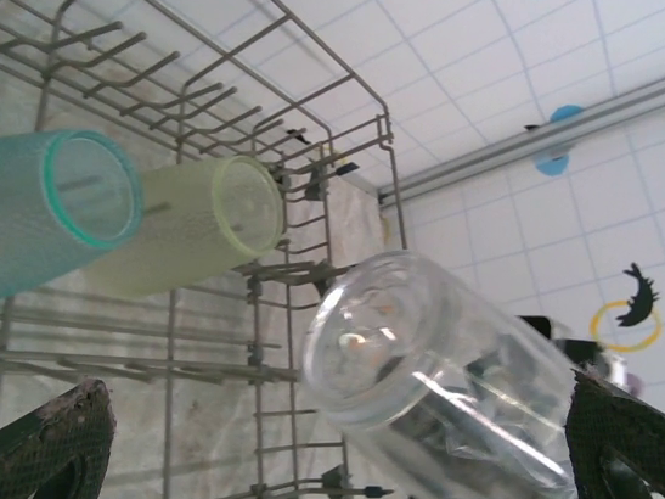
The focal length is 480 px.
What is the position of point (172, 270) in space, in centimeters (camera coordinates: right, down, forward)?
(-9.3, 1.2, 27.6)

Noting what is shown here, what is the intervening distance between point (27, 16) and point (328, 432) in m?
0.47

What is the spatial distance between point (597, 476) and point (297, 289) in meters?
0.47

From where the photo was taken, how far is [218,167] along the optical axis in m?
0.25

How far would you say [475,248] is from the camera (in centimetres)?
75.9

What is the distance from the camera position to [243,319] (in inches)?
18.17

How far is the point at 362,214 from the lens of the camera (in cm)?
73.4

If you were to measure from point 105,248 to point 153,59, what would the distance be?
1.094 feet

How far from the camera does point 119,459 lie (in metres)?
0.33

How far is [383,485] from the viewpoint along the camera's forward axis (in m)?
0.58

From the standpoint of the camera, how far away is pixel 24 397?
0.953 ft

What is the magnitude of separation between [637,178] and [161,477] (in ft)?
2.22

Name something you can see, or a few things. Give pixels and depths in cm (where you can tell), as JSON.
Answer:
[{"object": "pale green tumbler", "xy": [190, 237], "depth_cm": 25.5}, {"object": "held clear tumbler", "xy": [433, 396]}]

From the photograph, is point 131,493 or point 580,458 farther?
point 131,493

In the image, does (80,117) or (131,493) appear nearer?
(131,493)

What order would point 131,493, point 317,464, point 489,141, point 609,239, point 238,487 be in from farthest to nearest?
point 489,141 → point 609,239 → point 317,464 → point 238,487 → point 131,493

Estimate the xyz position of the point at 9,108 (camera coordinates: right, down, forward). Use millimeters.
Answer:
(-226, -98, 328)

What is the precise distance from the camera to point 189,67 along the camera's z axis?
510 millimetres
